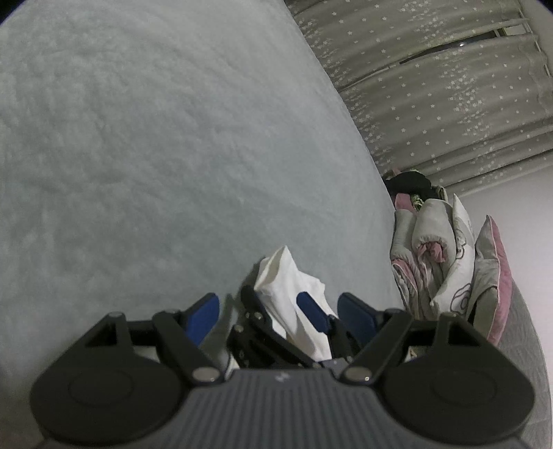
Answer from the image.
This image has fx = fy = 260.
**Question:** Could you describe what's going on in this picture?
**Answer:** A black gripper with blue parts reaches in from the bottom of the view, with a white cloth by its jaws. Beneath it is a wide grey fabric surface, with folded or bundled fabrics in grey, pink and white off to the right. Long grey drapes hang in the background.

**Question:** is the grey fleece bed cover at [138, 155] behind the spot at pixel [240, 297] depth-wise
Reply YES or NO.
**Answer:** NO

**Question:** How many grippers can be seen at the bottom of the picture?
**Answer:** There is one gripper.

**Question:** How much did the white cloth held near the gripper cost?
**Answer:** The photo doesn't show what the white cloth cost, so I can't tell.

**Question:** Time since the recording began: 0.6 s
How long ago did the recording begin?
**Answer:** 0.6 s ago

